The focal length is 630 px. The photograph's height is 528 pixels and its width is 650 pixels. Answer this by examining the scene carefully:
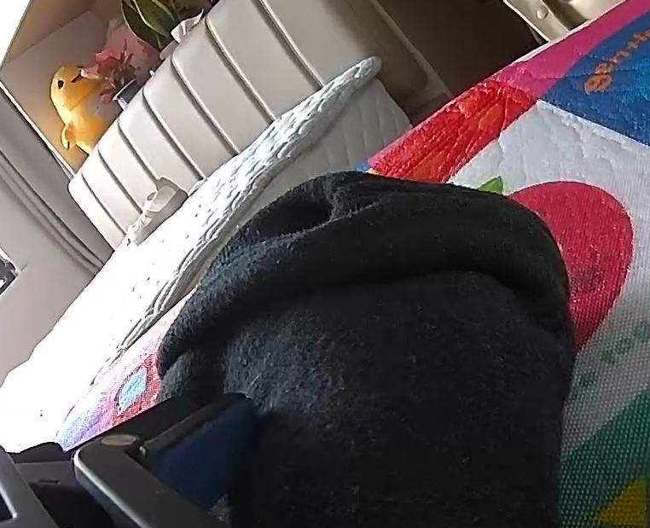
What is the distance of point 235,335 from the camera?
15.3 centimetres

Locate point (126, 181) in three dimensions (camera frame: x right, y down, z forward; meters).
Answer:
(-0.650, -0.259, 1.993)

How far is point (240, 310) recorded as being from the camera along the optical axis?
0.501 feet

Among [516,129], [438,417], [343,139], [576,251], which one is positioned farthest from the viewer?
[343,139]

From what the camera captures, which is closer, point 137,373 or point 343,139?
point 137,373

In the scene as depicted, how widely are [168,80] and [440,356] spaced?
5.452ft

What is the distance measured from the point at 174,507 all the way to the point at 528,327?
8.6 cm

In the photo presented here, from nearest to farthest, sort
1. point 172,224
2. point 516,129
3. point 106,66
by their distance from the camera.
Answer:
point 516,129 → point 172,224 → point 106,66

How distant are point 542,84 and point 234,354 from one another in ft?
0.84

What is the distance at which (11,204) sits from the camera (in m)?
2.79

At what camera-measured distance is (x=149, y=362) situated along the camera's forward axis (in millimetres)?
478

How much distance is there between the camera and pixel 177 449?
102mm

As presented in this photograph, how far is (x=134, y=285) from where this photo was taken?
3.773 feet

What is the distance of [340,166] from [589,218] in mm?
930

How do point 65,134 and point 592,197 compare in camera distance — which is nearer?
point 592,197

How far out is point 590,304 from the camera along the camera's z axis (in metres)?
0.19

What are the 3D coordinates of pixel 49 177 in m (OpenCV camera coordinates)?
(-1.333, -0.392, 2.833)

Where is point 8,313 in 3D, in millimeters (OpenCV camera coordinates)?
(-1500, 227, 2727)

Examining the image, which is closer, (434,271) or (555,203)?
(434,271)

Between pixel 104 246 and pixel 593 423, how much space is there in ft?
9.75

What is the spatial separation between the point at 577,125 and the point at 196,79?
56.83 inches

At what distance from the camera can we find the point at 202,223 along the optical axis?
108.8cm

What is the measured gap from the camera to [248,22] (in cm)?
139.6
